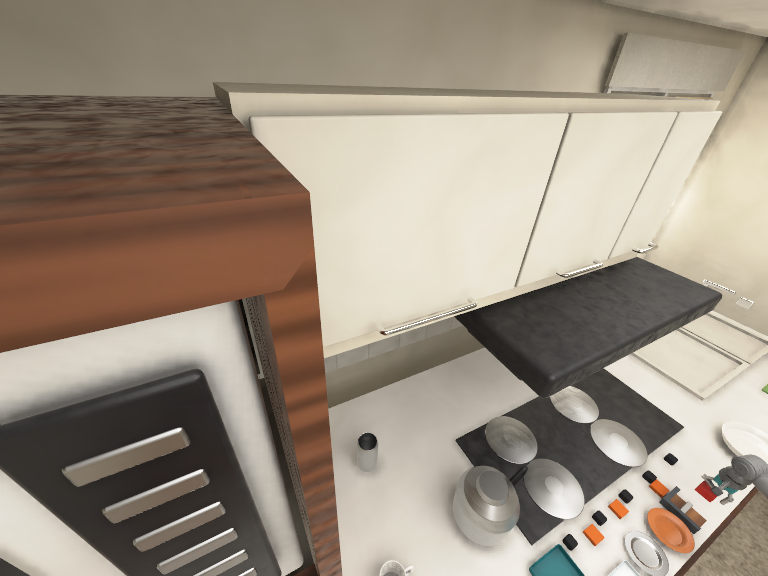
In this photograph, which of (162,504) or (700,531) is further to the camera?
(700,531)

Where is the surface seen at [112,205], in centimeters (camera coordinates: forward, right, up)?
(17.9, -15.0, 4.6)

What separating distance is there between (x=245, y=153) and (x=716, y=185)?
369.7 centimetres

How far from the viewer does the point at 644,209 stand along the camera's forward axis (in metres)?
1.239

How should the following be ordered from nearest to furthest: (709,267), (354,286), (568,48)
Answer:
(354,286)
(568,48)
(709,267)

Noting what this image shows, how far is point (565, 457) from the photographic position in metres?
1.421

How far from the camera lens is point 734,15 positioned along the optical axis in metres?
1.615

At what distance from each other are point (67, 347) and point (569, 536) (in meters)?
1.541

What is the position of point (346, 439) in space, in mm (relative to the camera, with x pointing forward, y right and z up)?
(1463, -169, -683)

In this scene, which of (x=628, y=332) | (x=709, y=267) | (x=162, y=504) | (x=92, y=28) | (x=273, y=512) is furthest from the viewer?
(x=709, y=267)

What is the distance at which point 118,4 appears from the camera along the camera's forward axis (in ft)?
2.729

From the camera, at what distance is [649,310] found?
1.205 metres

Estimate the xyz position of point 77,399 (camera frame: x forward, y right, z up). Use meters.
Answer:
(0.273, -0.258, -0.094)

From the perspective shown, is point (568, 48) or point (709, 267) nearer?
point (568, 48)

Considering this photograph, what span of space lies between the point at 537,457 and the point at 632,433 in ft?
1.686

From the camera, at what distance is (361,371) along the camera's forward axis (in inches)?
80.92

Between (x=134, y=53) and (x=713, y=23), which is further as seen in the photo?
(x=713, y=23)

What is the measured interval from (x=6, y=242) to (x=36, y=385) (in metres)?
0.163

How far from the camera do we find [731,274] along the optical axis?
104.17 inches

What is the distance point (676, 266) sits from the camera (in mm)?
2961

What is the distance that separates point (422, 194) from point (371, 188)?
0.130 m

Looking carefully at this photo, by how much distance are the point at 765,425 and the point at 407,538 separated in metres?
1.887

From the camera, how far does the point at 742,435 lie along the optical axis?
1550 millimetres
